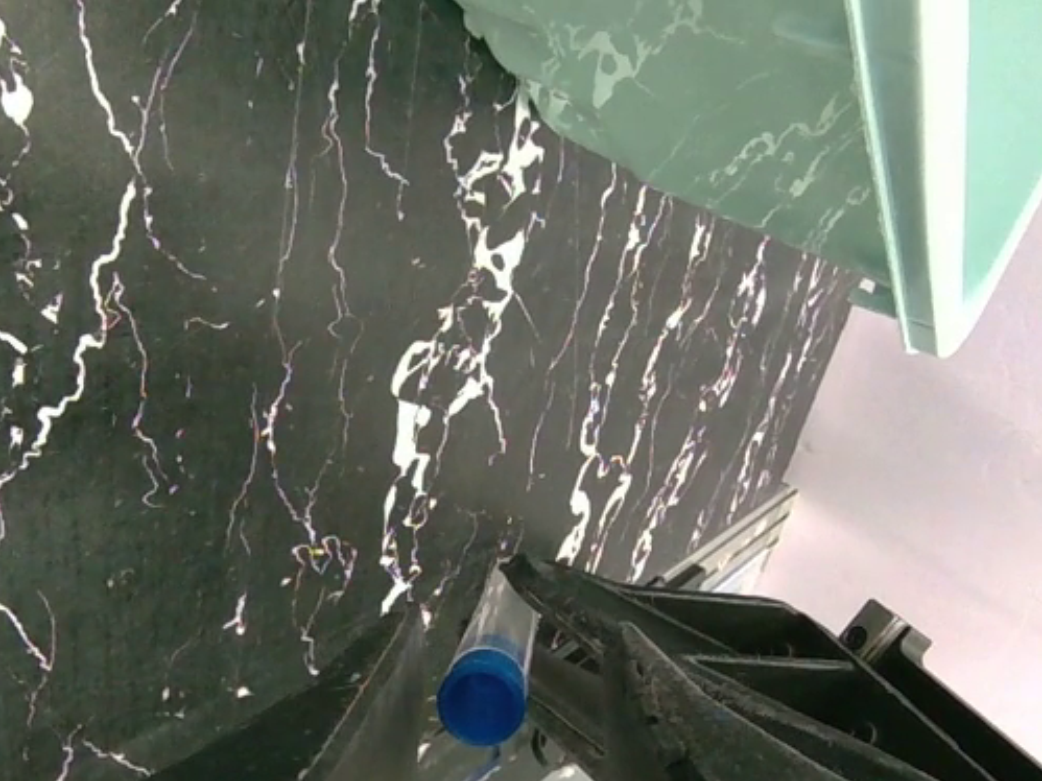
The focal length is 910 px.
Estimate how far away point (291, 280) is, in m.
0.241
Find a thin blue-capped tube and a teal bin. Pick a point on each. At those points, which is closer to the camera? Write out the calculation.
Thin blue-capped tube: pixel (483, 690), depth ≈ 13.4 cm
Teal bin: pixel (729, 111), depth ≈ 19.3 cm
Compare the depths: 13.4 < 19.3
Closer to the camera: thin blue-capped tube
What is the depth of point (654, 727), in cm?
9.2
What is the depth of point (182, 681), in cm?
28.1
